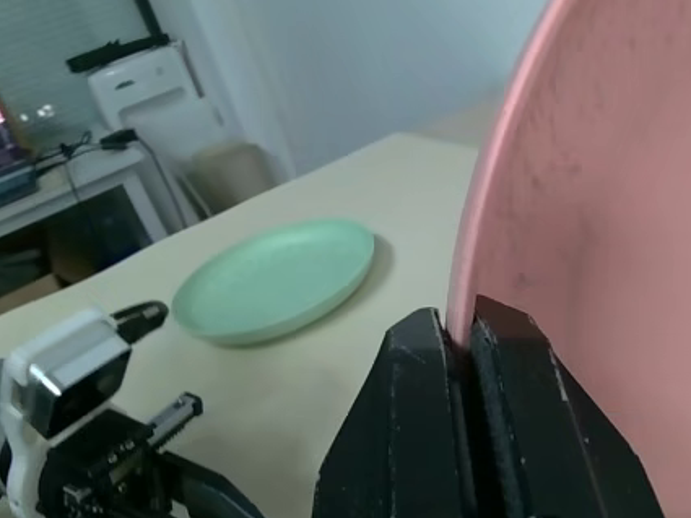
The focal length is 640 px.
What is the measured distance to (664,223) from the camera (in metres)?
0.116

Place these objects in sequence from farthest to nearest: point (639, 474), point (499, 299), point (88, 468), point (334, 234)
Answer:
point (334, 234)
point (88, 468)
point (499, 299)
point (639, 474)

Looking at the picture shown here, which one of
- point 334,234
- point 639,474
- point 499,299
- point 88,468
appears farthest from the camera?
point 334,234

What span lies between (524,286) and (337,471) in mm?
53

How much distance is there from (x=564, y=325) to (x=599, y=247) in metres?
0.016

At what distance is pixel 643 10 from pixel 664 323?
56mm

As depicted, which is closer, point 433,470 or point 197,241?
point 433,470

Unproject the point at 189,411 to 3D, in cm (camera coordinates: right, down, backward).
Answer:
(-7.9, 7.8, -33.0)

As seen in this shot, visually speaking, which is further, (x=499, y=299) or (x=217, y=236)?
(x=217, y=236)

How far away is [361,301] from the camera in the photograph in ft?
1.752

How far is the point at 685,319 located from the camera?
0.119 metres

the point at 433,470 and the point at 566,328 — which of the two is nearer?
the point at 433,470

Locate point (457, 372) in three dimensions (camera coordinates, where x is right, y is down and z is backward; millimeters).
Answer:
(14, 15, -81)

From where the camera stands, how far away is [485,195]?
84 millimetres

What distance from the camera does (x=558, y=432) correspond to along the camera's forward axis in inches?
2.52

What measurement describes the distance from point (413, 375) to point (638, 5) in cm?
7.4

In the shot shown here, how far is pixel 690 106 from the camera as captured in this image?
0.115m

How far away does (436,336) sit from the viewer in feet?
0.258

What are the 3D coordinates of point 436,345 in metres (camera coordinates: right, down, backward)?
(0.011, 0.010, -0.077)

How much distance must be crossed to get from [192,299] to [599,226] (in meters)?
0.554

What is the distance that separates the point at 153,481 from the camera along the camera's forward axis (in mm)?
308

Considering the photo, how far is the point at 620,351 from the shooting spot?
0.115 m
